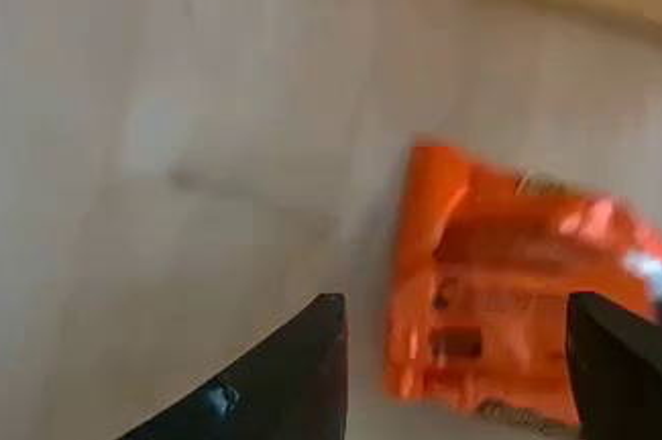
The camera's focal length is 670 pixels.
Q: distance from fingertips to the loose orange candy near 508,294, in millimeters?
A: 14 millimetres
